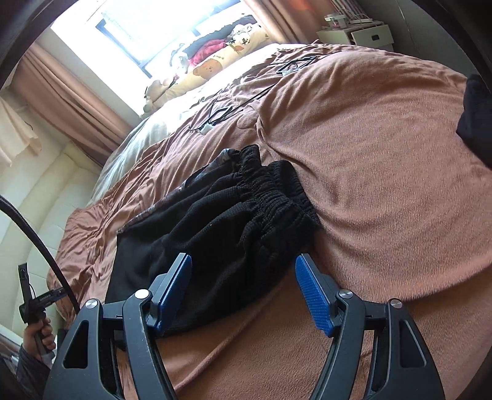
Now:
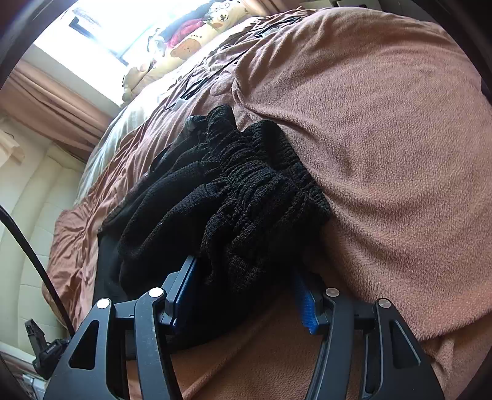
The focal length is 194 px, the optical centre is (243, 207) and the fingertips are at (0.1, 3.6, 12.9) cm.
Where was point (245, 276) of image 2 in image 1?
[268, 258]
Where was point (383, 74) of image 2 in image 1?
[375, 124]
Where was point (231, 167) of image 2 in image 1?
[260, 193]
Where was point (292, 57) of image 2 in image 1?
[306, 103]
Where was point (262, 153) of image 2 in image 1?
[279, 185]
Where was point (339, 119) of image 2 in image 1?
[335, 162]
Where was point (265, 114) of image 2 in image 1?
[282, 152]
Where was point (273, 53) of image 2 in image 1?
[291, 96]
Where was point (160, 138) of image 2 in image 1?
[191, 158]
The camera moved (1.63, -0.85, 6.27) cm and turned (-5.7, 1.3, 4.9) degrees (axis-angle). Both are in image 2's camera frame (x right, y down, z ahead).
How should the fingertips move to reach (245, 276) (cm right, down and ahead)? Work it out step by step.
Match in image 1: (268, 258)
Lens distortion: small
With the camera's turn undone = (268, 258) rotated by (5.7, -1.3, -4.9) degrees = (266, 236)
Disparity in y = 236 − 276 = -40 px
Pixels from centre = 236 − 207 = 29 px
Depth = (focal length × move down − pixels from centre × move ahead) / disparity = (194 × (-0.85) − 29 × 6.27) / (-40) = (-164.9 − 181.83) / (-40) = -346.73 / (-40) = 8.7 cm
Right of the camera = (x − centre x) × depth / focal length = (245 − 243) × 8.7 / 194 = 0.1 cm
Down from the camera = (y − centre y) × depth / focal length = (276 − 207) × 8.7 / 194 = 3.1 cm
Offset = (right, down, depth) − fingertips = (0.1, 3.1, 8.7) − (0.1, 3.6, 12.9) = (0.0, -0.5, -4.2) cm
Between the fingers? maybe
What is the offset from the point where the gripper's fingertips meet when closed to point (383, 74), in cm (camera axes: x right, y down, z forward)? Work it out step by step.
Match in image 1: (375, 124)
Lens distortion: too large to triangulate
Estimated depth ≈ 11.1 cm
Right of the camera ≈ 13.1 cm
Down from the camera ≈ -12.4 cm
Offset = (right, down, depth) − fingertips = (13.1, -12.4, 11.1) − (0.1, 3.6, 12.9) = (13.0, -16.0, -1.8) cm
Between the fingers? no
